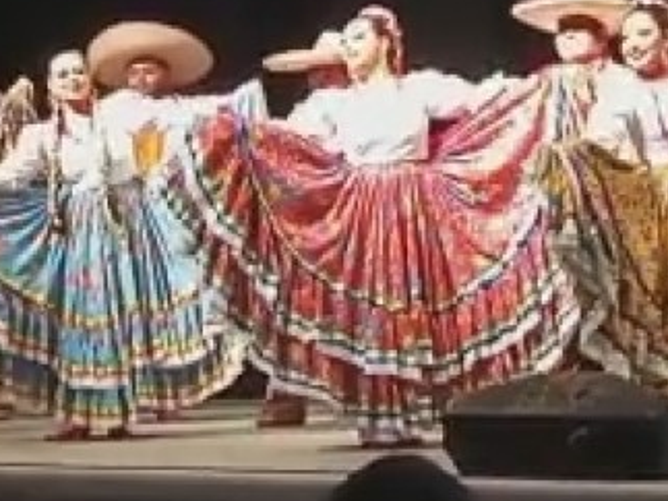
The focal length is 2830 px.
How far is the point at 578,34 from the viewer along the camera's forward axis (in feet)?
24.9

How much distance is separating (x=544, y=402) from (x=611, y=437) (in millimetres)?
222

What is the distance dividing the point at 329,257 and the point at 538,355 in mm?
574

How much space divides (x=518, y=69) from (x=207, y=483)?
4260 mm

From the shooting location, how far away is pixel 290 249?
7076 mm

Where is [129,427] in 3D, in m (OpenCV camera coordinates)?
(-0.56, 0.48, 7.85)

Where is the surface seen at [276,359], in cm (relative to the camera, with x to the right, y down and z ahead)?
(-14, 27, 708)

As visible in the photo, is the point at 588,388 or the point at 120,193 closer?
the point at 588,388

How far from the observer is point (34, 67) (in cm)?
1059

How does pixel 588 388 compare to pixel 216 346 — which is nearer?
pixel 588 388

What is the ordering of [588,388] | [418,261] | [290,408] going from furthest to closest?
1. [290,408]
2. [418,261]
3. [588,388]

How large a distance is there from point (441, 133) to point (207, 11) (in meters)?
2.69

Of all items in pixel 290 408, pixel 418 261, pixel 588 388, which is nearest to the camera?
pixel 588 388

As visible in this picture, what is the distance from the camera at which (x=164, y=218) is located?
7.81 metres

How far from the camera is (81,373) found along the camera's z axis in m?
7.82

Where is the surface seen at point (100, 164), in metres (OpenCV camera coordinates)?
(-0.64, -0.24, 7.88)

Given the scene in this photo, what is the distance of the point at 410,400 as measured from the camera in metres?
7.05

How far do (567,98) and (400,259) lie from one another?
60 cm

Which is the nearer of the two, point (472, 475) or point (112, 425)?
point (472, 475)

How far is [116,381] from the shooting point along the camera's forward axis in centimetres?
784

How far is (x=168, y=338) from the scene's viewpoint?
786 centimetres

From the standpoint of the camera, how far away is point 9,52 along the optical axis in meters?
10.6

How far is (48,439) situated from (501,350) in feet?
4.91
